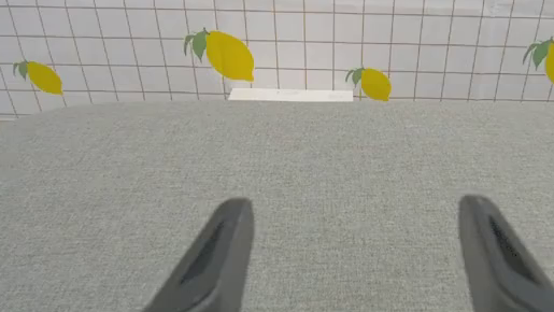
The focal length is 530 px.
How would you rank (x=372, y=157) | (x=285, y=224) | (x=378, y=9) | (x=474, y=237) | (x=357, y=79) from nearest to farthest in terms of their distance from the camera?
(x=474, y=237) < (x=285, y=224) < (x=372, y=157) < (x=378, y=9) < (x=357, y=79)

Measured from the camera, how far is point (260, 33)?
0.912m

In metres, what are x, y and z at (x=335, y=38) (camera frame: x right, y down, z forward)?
(0.101, -0.203, 0.903)

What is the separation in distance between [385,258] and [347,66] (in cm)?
71.1

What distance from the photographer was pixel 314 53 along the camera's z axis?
0.922 m

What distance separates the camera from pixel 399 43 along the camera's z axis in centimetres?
89.7

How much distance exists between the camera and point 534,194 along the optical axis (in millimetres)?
289

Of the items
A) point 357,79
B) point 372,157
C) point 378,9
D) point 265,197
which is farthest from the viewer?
point 357,79

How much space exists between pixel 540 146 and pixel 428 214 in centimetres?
12.1

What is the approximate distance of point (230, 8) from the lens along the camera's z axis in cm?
89.5

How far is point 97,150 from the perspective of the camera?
377 mm

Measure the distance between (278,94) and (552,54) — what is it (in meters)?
0.491

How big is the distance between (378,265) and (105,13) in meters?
0.806

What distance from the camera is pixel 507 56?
88.5 cm

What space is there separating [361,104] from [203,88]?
1.952ft

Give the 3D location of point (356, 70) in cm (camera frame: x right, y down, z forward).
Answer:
(14.3, -15.3, 93.1)

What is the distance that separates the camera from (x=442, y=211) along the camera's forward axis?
280 millimetres

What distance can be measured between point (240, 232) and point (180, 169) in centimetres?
25.0

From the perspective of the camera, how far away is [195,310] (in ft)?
0.261

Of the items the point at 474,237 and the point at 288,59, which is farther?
the point at 288,59

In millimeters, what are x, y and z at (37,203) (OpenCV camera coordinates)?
(-143, 29, 327)

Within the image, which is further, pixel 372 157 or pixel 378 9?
pixel 378 9

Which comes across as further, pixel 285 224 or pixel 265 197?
pixel 265 197
